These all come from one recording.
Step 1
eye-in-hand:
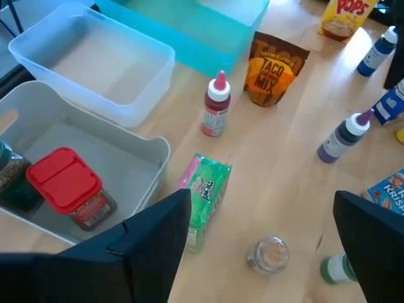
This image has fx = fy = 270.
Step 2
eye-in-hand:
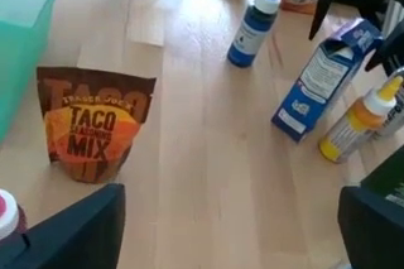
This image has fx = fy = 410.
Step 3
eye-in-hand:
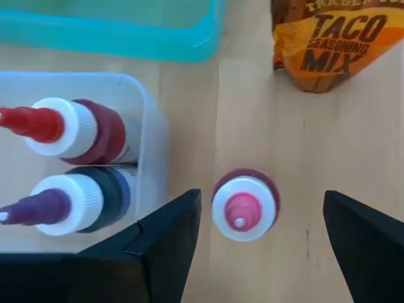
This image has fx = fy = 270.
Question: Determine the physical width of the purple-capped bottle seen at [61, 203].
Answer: 1.2 centimetres

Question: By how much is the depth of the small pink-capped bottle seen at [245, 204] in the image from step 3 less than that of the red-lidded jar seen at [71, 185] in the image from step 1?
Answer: 15.5 centimetres

